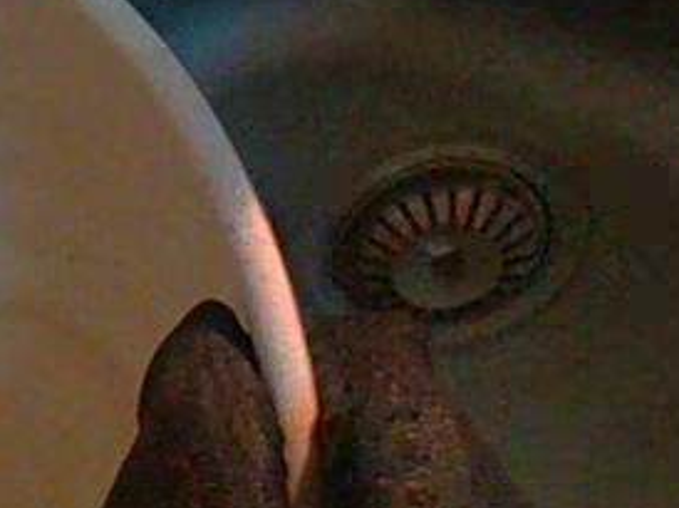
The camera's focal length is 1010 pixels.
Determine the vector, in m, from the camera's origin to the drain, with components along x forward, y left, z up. (0.381, -0.097, 0.023)
